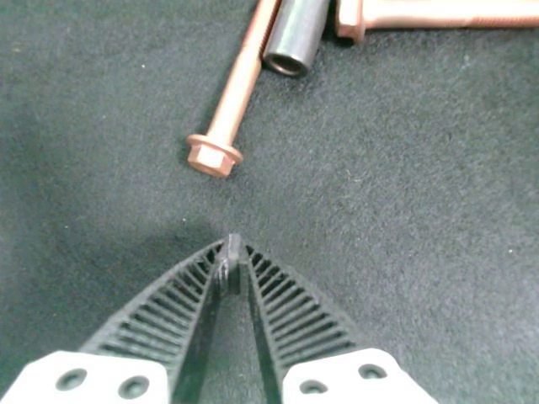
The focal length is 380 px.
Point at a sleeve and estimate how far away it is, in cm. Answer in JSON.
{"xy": [294, 38], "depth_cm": 13.2}
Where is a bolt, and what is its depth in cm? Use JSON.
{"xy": [232, 100], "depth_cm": 13.6}
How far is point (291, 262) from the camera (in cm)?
13.6
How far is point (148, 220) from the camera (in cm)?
14.4
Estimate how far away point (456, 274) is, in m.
0.128
